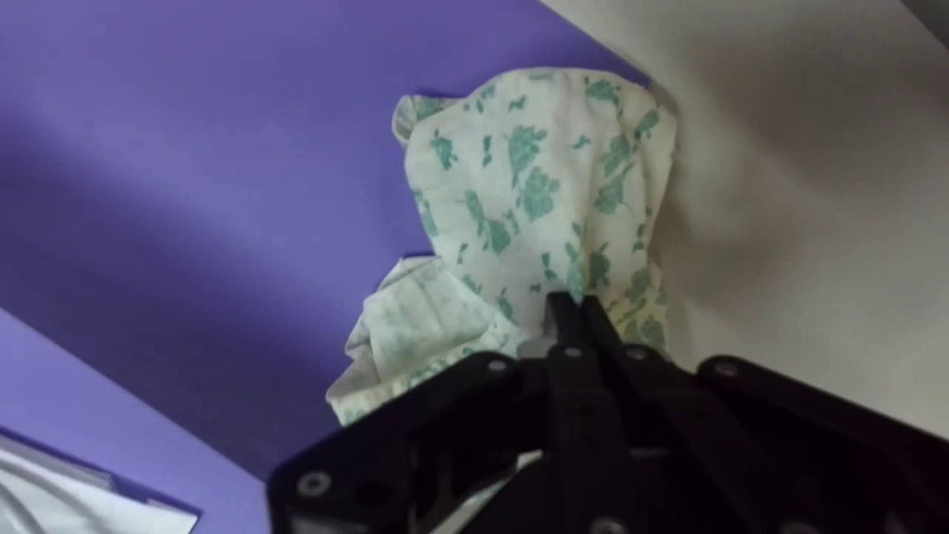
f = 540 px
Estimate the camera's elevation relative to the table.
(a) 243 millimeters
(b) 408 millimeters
a
